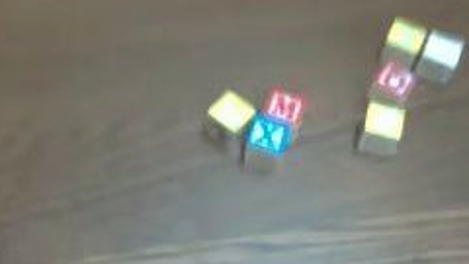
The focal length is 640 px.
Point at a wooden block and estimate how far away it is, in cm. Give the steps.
Location: (383, 116)
Opposite edges: (375, 153), (388, 104)
Span in pixels = √((388 - 375)² + (153 - 104)²) = 51 px
Real span ≈ 4.3 cm
Distance from the camera = focal length × real span / span in pixels = 640 × 4.3 / 51 = 54.0 cm
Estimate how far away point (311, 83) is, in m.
0.587
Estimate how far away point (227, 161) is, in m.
0.534
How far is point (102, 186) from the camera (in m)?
0.517
